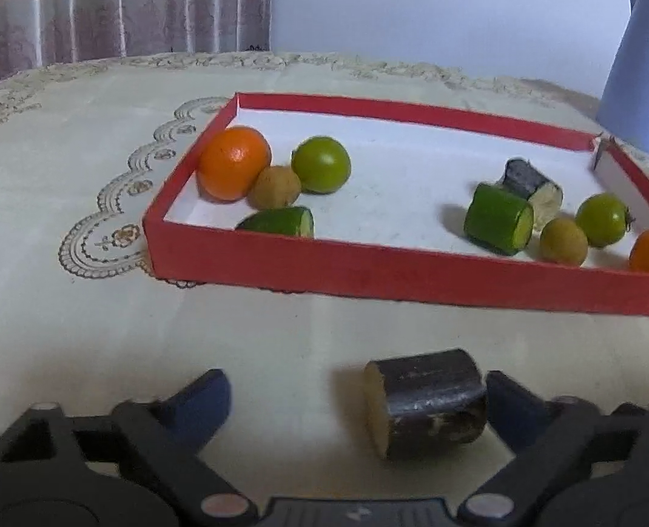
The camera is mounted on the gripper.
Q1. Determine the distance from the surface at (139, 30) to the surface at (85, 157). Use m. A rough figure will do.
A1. 0.73

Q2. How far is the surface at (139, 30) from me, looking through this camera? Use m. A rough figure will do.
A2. 0.86

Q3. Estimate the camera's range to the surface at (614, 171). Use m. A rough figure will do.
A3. 0.32

